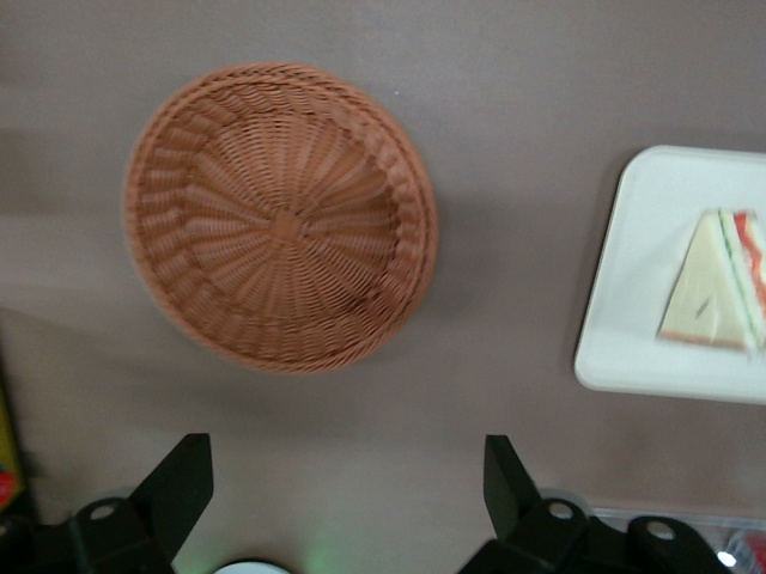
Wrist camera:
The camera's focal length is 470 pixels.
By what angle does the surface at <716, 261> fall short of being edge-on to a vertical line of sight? 89°
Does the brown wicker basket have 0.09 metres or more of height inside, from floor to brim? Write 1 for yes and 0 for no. 0
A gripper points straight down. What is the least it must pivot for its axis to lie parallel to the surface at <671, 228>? 89°
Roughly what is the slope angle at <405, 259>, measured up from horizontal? 56°
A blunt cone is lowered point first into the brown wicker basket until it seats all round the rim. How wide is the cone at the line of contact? 0.27 metres
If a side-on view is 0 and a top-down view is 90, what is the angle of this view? 70°
